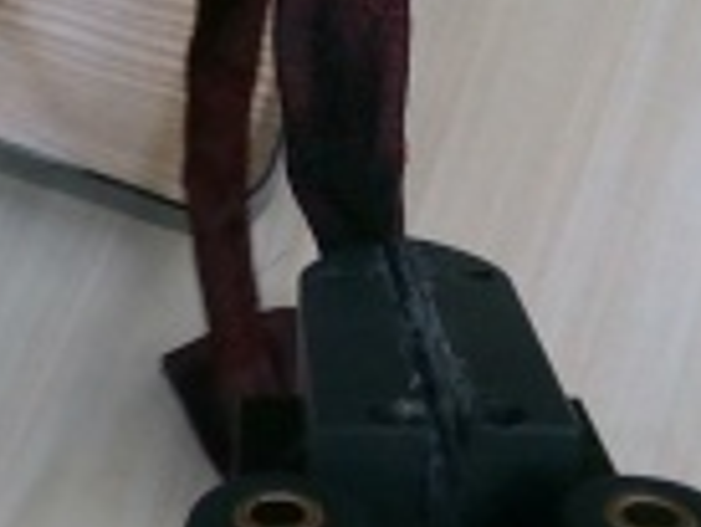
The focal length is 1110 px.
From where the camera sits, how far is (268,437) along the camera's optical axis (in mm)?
91

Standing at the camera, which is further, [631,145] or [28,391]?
[631,145]

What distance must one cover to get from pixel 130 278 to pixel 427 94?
0.098 meters

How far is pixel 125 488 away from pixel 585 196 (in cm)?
14.9

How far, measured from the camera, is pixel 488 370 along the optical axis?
0.299 feet

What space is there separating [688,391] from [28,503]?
178mm

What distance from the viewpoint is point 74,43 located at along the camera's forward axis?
0.303 m

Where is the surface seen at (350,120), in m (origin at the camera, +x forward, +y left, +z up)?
(0.128, 0.000, 0.016)

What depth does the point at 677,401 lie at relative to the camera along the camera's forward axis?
303 millimetres

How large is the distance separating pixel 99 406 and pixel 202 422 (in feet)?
0.094

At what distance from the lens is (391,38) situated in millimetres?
126

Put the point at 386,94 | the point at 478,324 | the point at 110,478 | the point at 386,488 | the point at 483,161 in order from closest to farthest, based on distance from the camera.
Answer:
the point at 386,488 → the point at 478,324 → the point at 386,94 → the point at 110,478 → the point at 483,161

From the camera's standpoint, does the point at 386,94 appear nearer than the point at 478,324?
No

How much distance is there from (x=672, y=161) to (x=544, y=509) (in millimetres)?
253

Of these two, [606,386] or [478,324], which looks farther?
[606,386]

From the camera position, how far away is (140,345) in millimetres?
296

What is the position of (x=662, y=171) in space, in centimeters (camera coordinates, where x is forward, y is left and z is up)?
(31.7, -8.7, 2.6)

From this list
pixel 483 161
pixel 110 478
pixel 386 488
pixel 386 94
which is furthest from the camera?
pixel 483 161

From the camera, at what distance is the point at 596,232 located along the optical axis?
312 mm

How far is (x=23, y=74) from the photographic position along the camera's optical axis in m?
0.300

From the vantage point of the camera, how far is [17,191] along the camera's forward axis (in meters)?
0.303

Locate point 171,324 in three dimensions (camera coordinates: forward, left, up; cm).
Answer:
(29.8, 4.8, -1.7)

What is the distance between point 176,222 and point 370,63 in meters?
0.170
